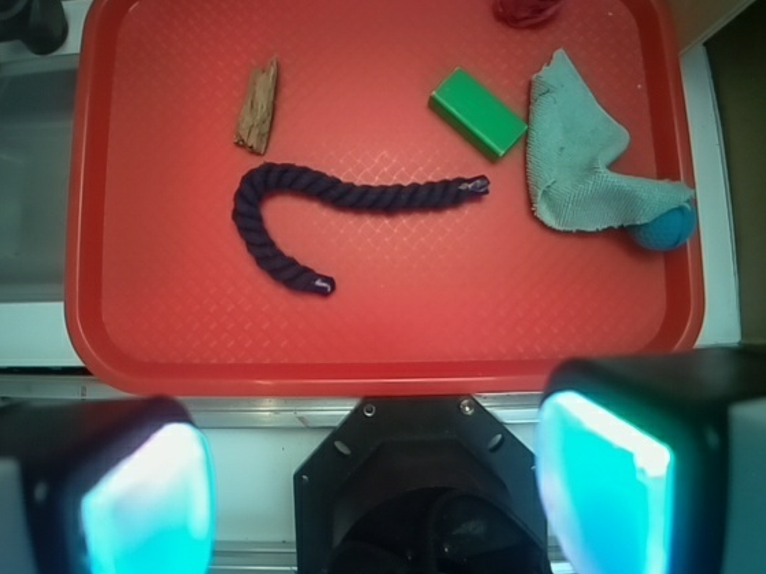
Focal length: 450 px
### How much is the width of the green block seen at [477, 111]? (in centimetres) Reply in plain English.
Measured across, the green block seen at [477, 111] comes to 3.2cm.

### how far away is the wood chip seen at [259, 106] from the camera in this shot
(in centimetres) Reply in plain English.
Measured from the camera, the wood chip seen at [259, 106] is 28.2cm away.

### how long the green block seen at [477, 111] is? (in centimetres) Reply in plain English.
Measured along its longest side, the green block seen at [477, 111] is about 5.9cm.

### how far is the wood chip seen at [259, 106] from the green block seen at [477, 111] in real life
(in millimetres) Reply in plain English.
Between the green block seen at [477, 111] and the wood chip seen at [259, 106], the distance is 138mm.

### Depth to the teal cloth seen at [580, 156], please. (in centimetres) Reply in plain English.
Looking through the camera, the teal cloth seen at [580, 156] is about 28.2cm away.

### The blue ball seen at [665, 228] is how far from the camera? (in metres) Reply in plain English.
From the lens, the blue ball seen at [665, 228] is about 0.258m away.

